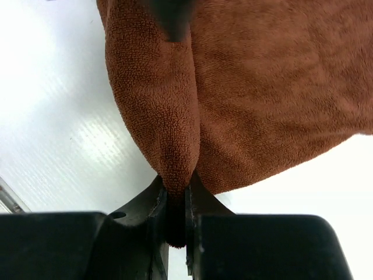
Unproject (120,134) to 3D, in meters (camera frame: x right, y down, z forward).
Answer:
(-0.049, -0.005, 0.170)

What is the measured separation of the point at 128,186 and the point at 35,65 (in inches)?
4.29

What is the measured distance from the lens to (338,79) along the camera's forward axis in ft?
0.540

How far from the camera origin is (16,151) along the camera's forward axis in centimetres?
16.6

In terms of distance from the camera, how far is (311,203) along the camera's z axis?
0.602 feet

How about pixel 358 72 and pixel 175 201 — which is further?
pixel 358 72

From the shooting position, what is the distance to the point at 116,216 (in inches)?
2.81

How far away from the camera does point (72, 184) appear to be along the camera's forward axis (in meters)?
0.170

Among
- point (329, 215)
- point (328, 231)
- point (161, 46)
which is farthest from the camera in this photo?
point (329, 215)

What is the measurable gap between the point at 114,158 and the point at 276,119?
0.121 metres

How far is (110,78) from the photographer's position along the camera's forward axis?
0.426 feet

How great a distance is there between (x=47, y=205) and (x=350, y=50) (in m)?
0.250

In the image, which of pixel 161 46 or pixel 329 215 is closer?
pixel 161 46

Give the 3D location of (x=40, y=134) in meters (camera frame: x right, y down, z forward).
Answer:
(-0.107, -0.005, 0.166)

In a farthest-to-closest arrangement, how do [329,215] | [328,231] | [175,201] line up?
[329,215]
[175,201]
[328,231]

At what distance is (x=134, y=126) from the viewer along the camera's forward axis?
12.6 cm

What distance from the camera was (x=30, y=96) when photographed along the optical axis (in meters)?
0.163

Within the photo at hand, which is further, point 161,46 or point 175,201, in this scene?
point 161,46

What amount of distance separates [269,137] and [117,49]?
0.372ft

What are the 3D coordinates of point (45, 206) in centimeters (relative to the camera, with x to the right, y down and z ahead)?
(-10.6, 4.8, 17.0)

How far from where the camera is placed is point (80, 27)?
6.39 inches

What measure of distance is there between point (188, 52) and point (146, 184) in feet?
0.321

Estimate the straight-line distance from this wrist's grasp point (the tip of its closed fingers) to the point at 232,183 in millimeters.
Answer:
40

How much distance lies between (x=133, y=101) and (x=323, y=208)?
16.9cm

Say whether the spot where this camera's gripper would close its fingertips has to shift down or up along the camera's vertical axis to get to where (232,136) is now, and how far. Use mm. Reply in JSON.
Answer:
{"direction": "up", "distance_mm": 23}

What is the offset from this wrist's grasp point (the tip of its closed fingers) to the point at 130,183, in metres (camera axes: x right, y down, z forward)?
(-0.037, 0.012, 0.024)

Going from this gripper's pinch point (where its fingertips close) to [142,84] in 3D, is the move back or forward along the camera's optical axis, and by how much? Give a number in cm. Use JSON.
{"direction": "back", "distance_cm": 2.5}
